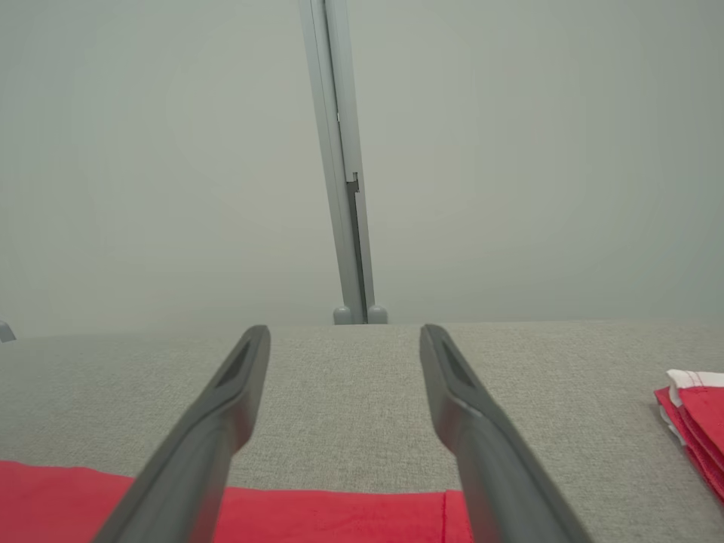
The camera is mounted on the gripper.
Query: What's the depth to pixel column 33, row 462? Answer in centimeters. Number only.
Result: 25.0
Query: Depth of pixel column 593, row 288 from the viewer? Answer in centimeters. Number only.
Result: 67.6
Query: Estimate the distance from the camera to pixel column 372, row 102. Answer in centimeters. Number only.
Result: 62.7
